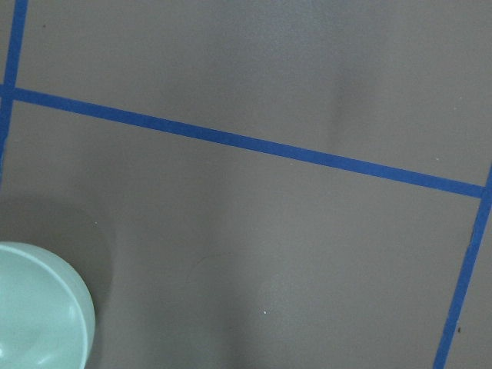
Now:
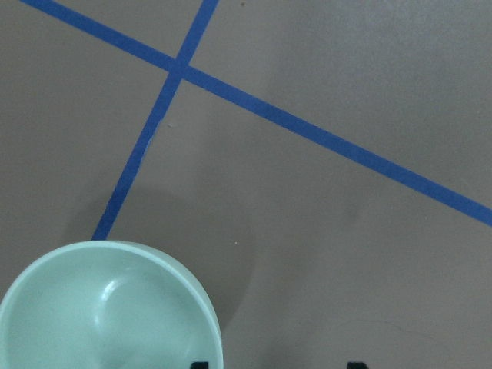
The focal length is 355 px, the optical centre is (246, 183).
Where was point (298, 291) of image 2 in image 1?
[156, 246]
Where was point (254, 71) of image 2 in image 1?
[69, 79]
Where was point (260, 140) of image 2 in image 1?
[91, 134]
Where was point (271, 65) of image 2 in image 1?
[82, 71]
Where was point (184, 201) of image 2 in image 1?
[46, 199]
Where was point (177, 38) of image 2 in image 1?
[0, 67]
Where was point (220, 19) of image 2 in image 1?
[29, 43]
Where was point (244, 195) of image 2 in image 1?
[91, 182]
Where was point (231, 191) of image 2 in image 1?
[80, 181]
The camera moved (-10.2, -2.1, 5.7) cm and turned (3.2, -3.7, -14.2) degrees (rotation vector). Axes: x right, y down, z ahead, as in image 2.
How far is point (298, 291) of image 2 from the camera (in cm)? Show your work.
In image 1: (156, 246)
Lens distortion: small
Corrected for the turn = (156, 246) rotated by (-3.2, 3.7, 14.2) degrees = (164, 244)
Shift in x = 164 - 298 = -134 px
Pixels from centre = 164 - 246 = -82 px
Depth = (focal length * move right - pixels from centre * move ahead) / shift = (355 * (-10.2) - (-82) * 5.7) / (-134) = (-3621 - (-467.4)) / (-134) = -3153.6 / (-134) = 23.5 cm
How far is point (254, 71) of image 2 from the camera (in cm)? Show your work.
In image 1: (69, 79)
Lens distortion: small
Corrected for the turn = (69, 79) rotated by (-3.2, 3.7, 14.2) degrees = (126, 67)
Shift in x = 126 - 254 = -128 px
Pixels from centre = 126 - 246 = -120 px
Depth = (focal length * move right - pixels from centre * move ahead) / shift = (355 * (-10.2) - (-120) * 5.7) / (-128) = (-3621 - (-684)) / (-128) = -2937 / (-128) = 22.9 cm
